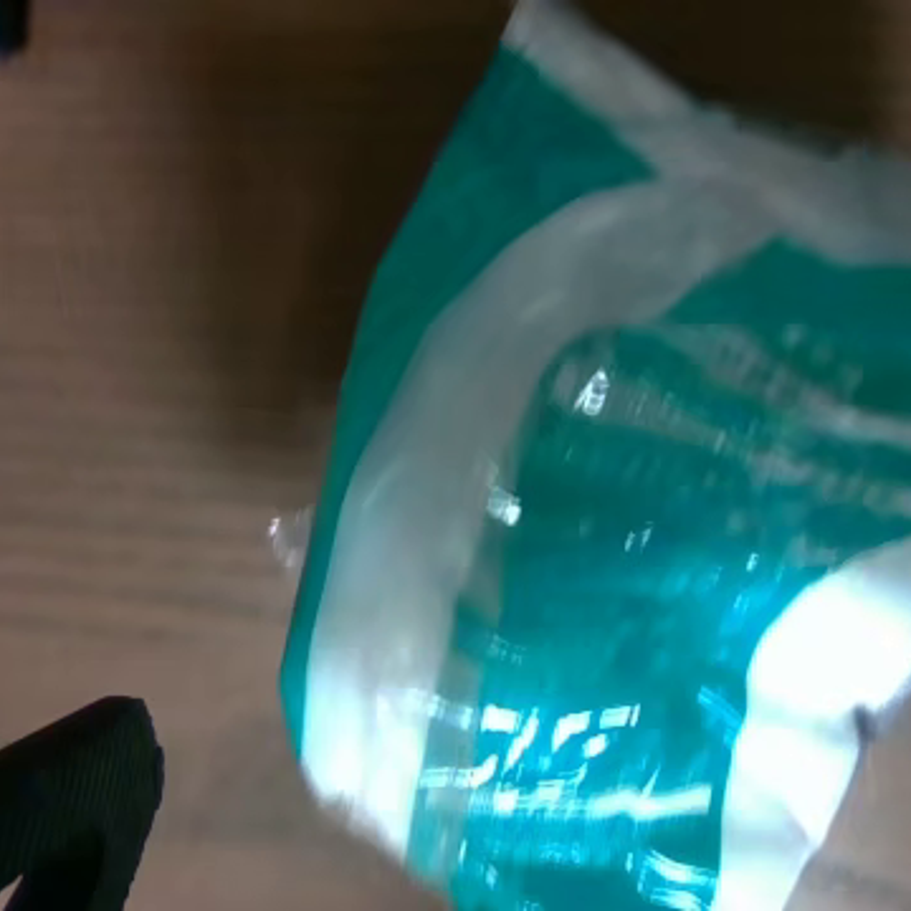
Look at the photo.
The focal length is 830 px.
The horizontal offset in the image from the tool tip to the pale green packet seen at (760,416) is 2.2 cm to the right.
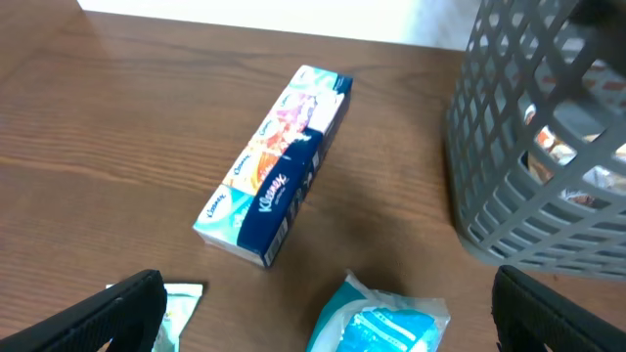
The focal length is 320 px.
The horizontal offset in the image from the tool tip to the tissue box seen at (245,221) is 6.6 cm to the left.
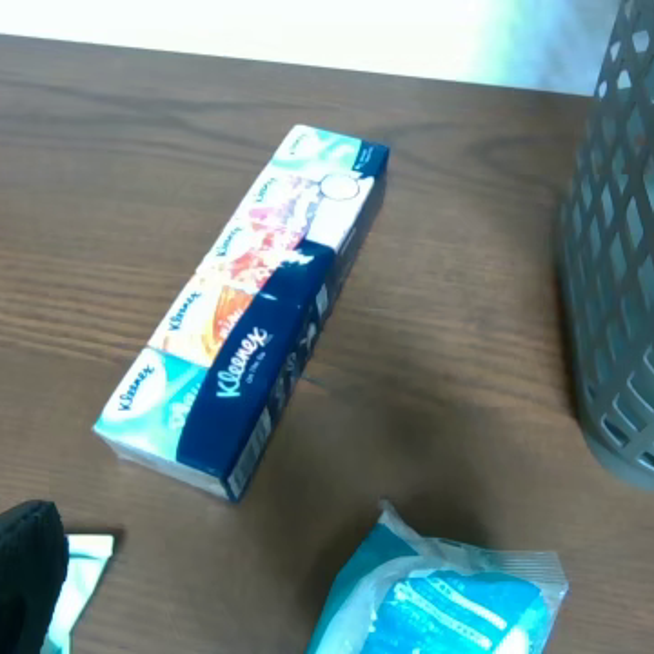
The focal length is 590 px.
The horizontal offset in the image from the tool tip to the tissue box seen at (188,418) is 7.9 cm to the left.
